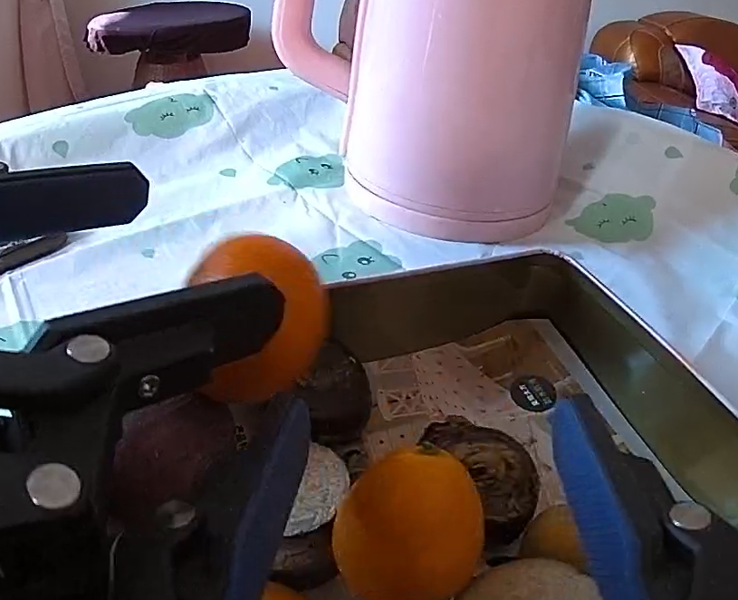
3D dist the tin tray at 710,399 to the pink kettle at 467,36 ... 0.203 m.
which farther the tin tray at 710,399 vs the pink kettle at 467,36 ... The pink kettle.
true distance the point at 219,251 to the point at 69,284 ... 0.145 m.
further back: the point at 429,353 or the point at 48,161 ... The point at 48,161.
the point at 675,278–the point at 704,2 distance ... 2.884 m.
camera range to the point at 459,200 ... 0.296 m.
